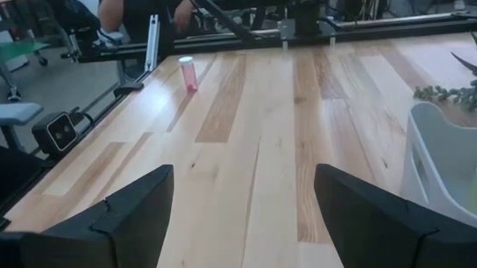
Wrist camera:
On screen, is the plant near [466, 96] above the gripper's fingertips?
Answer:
yes
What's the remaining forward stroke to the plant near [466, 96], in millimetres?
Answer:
270
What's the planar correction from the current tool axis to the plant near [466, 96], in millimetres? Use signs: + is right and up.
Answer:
[316, -40]
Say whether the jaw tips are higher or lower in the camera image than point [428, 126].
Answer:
lower
